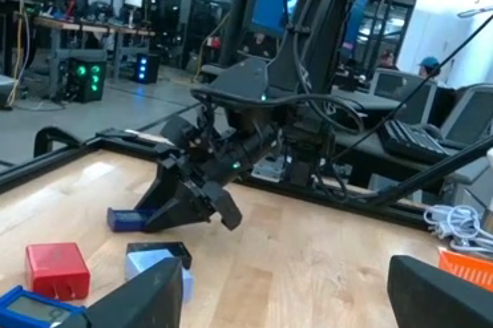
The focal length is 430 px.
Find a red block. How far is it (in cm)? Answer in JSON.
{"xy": [56, 266], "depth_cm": 37.0}
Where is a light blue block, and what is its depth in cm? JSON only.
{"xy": [136, 258], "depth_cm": 40.8}
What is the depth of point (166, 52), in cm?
490.9
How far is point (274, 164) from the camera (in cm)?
83.1
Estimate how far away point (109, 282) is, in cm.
41.2
